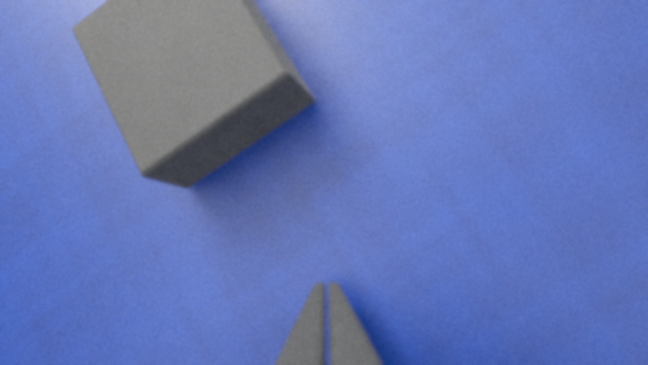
fingertip plane to the surface at column 70, row 219 (inches): 1.1
vertical TCP jog to the block at column 189, row 81 in wrist frame (inches): 1.4 up
alignment offset from the gripper's centerline to the surface at column 301, row 56 (inches): 0.2 left, then 1.4 up
lateral correction for the block at column 189, row 81: left
planar TCP move to the surface at column 254, row 177 (inches): 0.6 left, then 0.5 up
forward distance from the jaw tips along the approach axis to the block at column 189, row 81 (inches): 0.8
